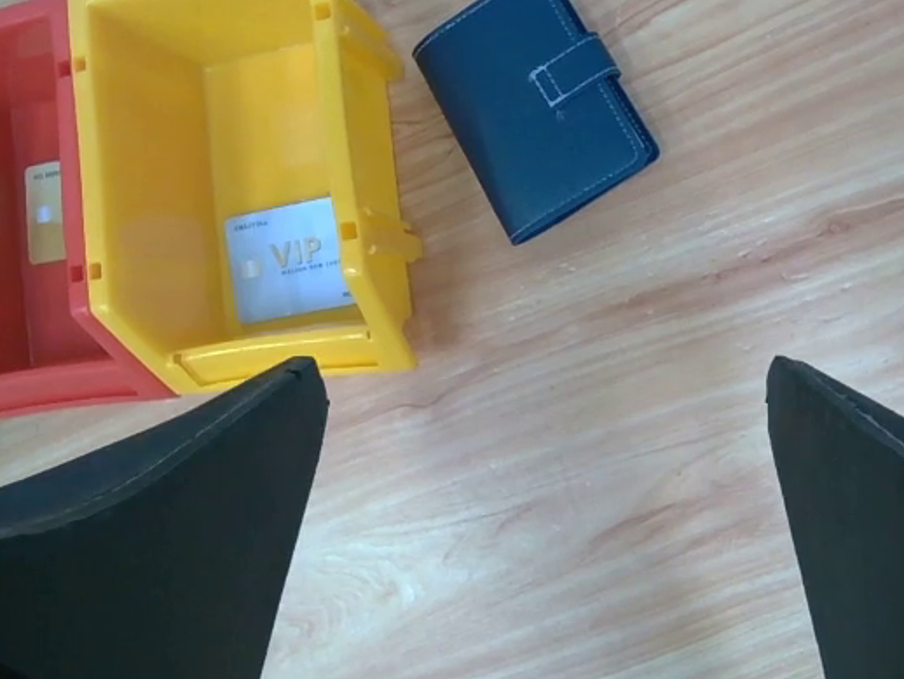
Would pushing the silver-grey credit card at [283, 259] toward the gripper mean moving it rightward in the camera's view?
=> Yes
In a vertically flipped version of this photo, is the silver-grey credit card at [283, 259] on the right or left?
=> Left
